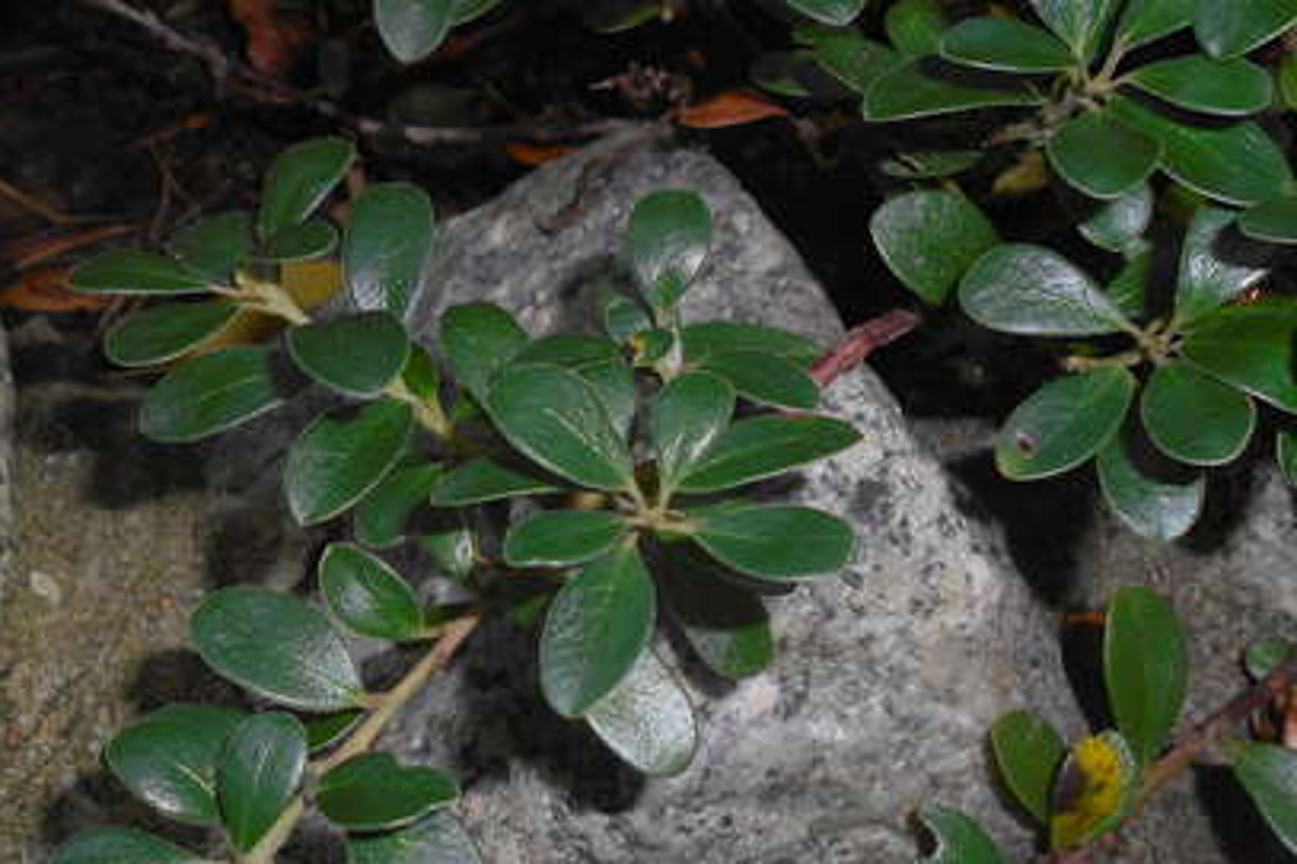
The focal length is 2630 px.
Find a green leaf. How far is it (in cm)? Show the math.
Location: (766, 451)
Edges: (680, 483), (855, 428)
Size in the image = √((855 - 680)² + (483 - 428)²) = 183 px
Real size ≈ 2.1 cm
Depth = focal length × real size / size in the image = 2630 × 2.1 / 183 = 30.2 cm
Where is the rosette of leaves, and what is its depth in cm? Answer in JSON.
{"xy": [256, 817], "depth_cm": 30.1}
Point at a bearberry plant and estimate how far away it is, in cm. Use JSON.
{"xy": [466, 502], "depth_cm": 30.1}
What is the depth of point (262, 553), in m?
0.416
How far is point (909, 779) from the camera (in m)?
0.361
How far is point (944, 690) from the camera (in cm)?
35.9
